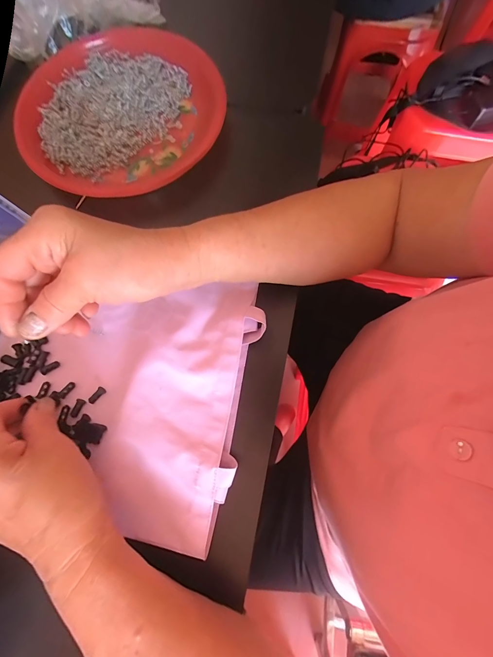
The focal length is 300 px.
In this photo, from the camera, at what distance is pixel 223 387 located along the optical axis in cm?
26.6

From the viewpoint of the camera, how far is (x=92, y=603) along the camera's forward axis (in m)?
0.18

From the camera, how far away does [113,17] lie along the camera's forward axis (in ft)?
1.28

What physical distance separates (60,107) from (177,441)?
1.381ft

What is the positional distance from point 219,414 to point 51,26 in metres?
0.49

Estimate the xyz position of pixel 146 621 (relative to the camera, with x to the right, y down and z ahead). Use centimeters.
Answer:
(-6.1, 17.9, 18.3)

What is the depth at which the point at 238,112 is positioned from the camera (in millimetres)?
373

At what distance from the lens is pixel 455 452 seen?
19.7cm

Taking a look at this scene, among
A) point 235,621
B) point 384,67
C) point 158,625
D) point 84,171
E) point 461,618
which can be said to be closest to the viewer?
point 461,618

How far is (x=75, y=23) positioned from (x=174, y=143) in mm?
198

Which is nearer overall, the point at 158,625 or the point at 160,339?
the point at 158,625

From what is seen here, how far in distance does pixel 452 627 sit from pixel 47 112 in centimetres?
58.7

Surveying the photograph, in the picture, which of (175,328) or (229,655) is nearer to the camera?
(229,655)

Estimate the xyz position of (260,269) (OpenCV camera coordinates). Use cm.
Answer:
(1.2, -4.9, 25.0)

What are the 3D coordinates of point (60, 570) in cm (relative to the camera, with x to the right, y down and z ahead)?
(-11.5, 15.0, 18.5)

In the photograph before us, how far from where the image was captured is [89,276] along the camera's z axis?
7.01 inches

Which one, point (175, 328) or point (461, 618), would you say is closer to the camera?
point (461, 618)

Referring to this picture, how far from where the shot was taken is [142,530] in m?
0.25

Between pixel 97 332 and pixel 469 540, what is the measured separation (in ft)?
1.07

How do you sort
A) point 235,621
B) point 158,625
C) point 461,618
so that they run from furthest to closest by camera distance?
point 235,621 > point 158,625 > point 461,618

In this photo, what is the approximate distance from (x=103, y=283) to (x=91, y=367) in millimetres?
141

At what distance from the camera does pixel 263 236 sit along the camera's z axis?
0.24 m

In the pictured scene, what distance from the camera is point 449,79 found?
688 mm
